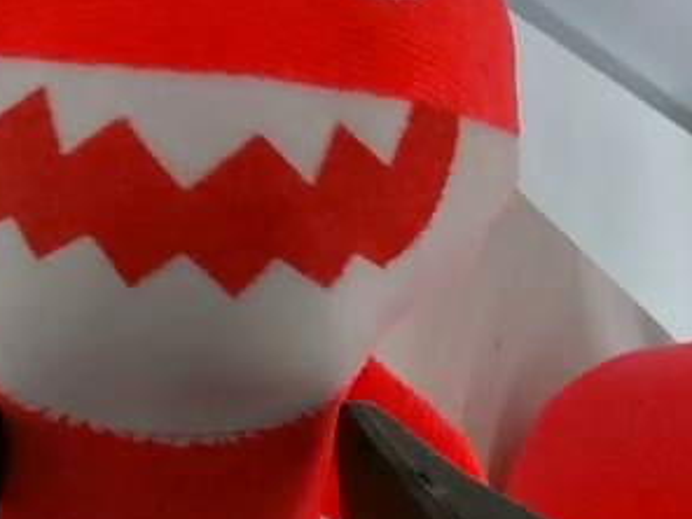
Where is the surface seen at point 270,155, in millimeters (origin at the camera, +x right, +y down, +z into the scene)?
(-10, -14, 122)

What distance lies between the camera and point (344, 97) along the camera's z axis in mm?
125

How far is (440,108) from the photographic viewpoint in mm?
132

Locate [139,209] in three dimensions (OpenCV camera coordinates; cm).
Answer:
(-2.7, -0.7, 11.8)

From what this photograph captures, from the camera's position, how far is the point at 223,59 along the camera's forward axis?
0.389 ft

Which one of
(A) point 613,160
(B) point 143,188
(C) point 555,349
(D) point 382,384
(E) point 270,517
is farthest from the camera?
(A) point 613,160

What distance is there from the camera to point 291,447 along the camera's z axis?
139 millimetres

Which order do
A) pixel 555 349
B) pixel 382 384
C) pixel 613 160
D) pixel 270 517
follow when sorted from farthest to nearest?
pixel 613 160 → pixel 555 349 → pixel 382 384 → pixel 270 517

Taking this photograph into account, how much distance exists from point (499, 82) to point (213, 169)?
4.7cm

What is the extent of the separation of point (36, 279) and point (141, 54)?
3.3 centimetres

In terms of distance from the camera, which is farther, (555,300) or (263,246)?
(555,300)

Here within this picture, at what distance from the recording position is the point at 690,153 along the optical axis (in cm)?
60.1

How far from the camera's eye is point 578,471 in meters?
0.260

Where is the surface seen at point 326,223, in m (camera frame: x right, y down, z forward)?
(-0.003, -0.005, 0.126)

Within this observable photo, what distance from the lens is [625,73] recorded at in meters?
0.572

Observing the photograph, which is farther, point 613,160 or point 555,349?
point 613,160

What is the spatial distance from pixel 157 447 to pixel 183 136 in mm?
45

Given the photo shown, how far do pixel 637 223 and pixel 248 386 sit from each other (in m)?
0.440

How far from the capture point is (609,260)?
0.506 metres

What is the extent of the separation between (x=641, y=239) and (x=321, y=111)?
0.442 meters

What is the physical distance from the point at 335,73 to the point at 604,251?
1.321ft

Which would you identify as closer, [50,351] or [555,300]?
[50,351]

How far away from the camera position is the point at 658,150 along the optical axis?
0.568 meters
